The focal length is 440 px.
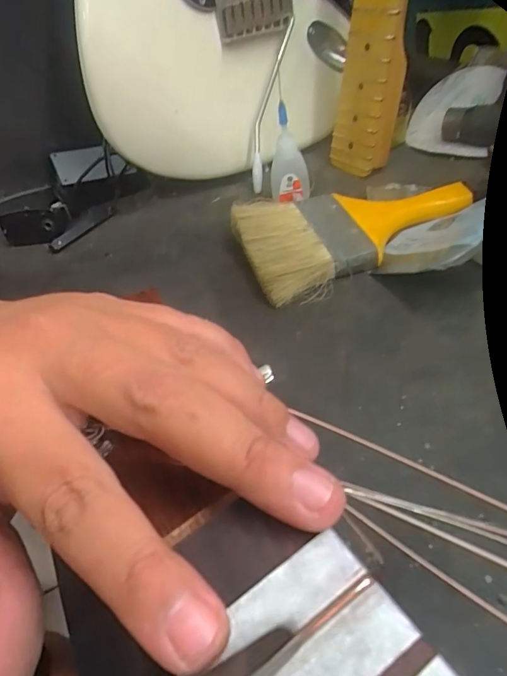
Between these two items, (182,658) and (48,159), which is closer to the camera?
(182,658)

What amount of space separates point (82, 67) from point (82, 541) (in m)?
0.41

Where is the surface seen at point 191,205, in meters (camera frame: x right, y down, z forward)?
(-0.065, -0.138, 0.460)

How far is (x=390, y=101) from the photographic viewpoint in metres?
0.40

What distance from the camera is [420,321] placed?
0.29 meters

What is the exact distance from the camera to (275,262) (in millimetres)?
330

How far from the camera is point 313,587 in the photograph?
0.313ft

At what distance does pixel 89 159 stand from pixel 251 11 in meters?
0.21

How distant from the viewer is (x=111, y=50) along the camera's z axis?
1.253ft

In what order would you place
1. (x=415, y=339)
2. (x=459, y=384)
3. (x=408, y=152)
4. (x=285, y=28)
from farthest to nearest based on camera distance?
(x=408, y=152) → (x=285, y=28) → (x=415, y=339) → (x=459, y=384)

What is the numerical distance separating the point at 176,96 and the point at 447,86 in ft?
0.93

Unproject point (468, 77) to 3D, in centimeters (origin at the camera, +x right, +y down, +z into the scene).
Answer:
(21.9, -26.6, 45.2)

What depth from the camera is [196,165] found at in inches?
18.87

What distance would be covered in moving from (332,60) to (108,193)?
11.07 inches

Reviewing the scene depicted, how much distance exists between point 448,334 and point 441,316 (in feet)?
0.05

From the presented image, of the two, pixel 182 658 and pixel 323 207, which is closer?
pixel 182 658

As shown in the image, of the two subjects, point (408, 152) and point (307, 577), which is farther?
point (408, 152)

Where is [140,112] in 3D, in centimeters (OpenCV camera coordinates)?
(-11.3, -22.6, 44.2)

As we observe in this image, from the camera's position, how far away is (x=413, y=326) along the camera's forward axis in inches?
11.46

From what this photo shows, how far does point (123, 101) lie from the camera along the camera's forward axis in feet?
1.41

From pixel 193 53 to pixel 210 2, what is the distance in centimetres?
4.1

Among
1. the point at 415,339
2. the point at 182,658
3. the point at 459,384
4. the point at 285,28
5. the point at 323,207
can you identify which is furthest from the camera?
the point at 285,28

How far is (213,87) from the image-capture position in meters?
0.42
